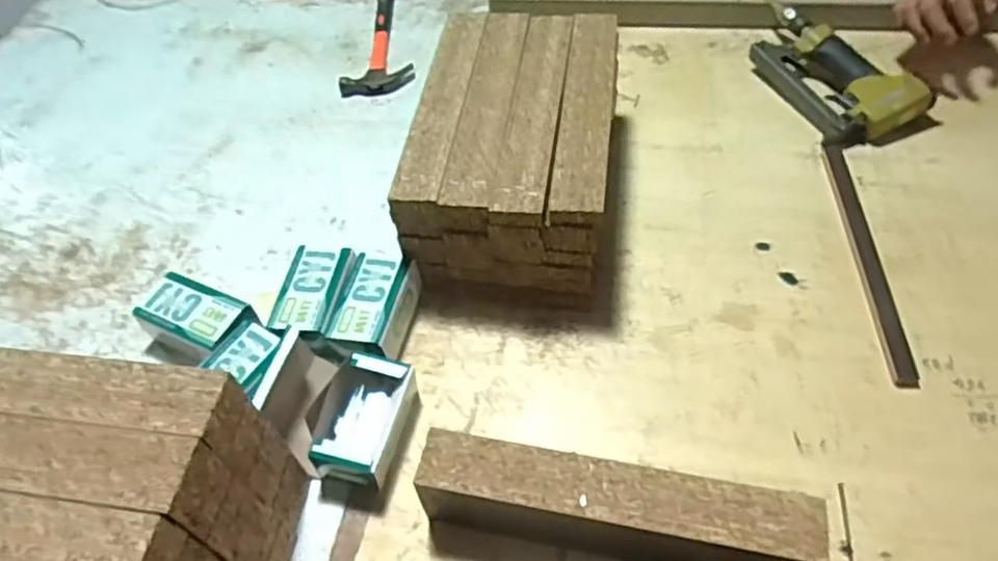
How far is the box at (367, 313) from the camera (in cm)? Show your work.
Edges: (403, 258), (369, 353)
True size ≈ 10.4 cm
Apparent size = √((403 − 369)² + (353 − 258)²) = 101 px
Focal length ≈ 700 px
Distance from the camera = focal length × true size ÷ apparent size = 700 × 10.4 ÷ 101 = 72.1 cm
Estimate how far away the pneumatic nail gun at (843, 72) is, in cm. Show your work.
Edges: (769, 2), (936, 98)
True size ≈ 24.4 cm
Apparent size = √((936 − 769)² + (98 − 2)²) = 193 px
Distance from the camera = focal length × true size ÷ apparent size = 700 × 24.4 ÷ 193 = 88.5 cm
